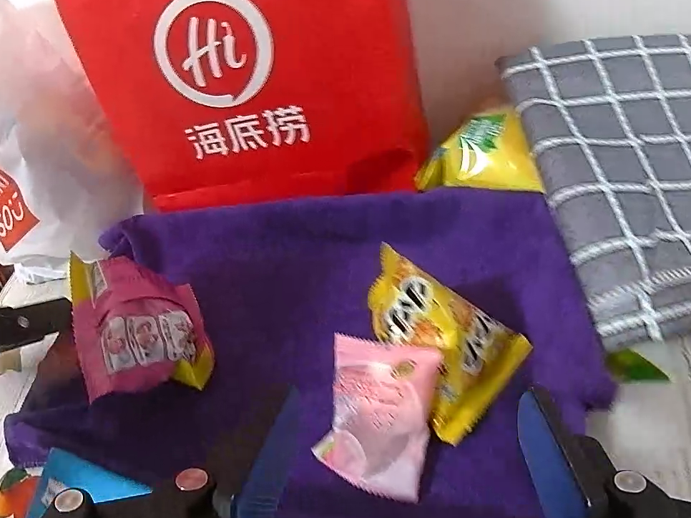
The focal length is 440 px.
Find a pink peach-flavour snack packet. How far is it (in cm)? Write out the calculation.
Location: (375, 442)
Endpoints: (334, 409), (428, 426)
Size in the image = sqrt((428 - 334)^2 + (426 - 409)^2) = 96 px
Real size ≈ 4.1 cm
Depth = focal length * real size / size in the image = 440 * 4.1 / 96 = 18.8 cm
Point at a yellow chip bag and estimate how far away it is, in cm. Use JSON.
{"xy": [487, 151], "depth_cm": 28.3}
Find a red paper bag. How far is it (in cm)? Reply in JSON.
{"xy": [237, 18], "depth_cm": 20.8}
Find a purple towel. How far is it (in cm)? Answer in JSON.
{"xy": [280, 277], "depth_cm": 28.9}
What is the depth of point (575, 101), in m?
0.271
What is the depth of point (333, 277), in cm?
28.2
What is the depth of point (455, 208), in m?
0.274
